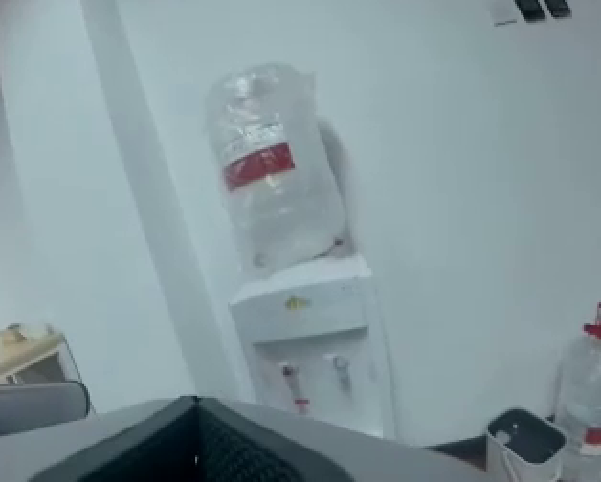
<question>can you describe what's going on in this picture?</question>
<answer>it's a tilted view of a room with pale walls and a white water dispenser standing against one of them. a big clear bottle with a red and white label sits on top, and there's a small bin and another bottle off to the right. part of a dark gripper shows along the bottom edge.</answer>
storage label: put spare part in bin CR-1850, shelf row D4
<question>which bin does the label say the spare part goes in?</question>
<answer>bin CR-1850</answer>
<question>please estimate depth for the spot at 416,153
Give it in metres.</question>
<answer>0.841</answer>
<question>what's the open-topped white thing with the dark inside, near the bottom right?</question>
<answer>it looks like a small waste bin.</answer>
<question>i need the depth for the dispenser located at 312,326
Give it in metres.</question>
<answer>0.585</answer>
<question>Camera distance of the spot at 188,253, in metres?</question>
<answer>0.902</answer>
